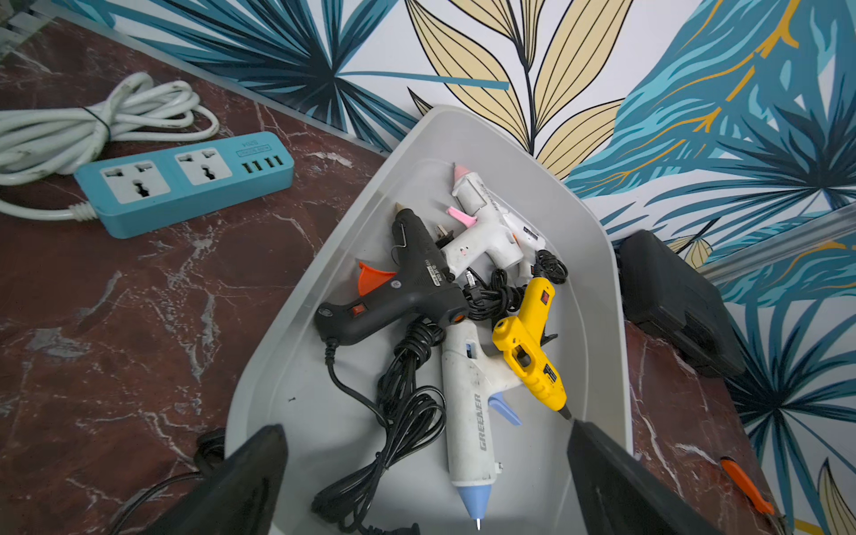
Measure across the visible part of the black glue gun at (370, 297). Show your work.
Actual size ≈ 14.2 cm
Edges: (316, 327), (443, 258)
Size in pixels = sqrt((443 - 316)^2 + (327 - 258)^2) = 145 px
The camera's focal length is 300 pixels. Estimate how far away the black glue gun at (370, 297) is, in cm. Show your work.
Depth = focal length * actual size / size in pixels = 300 * 14.2 / 145 = 29.4 cm
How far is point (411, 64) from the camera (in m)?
0.369
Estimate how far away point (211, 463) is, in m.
0.200
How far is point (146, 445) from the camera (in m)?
0.204
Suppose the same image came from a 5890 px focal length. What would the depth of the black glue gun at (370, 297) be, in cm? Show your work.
Depth = focal length * actual size / size in pixels = 5890 * 14.2 / 145 = 576.8 cm
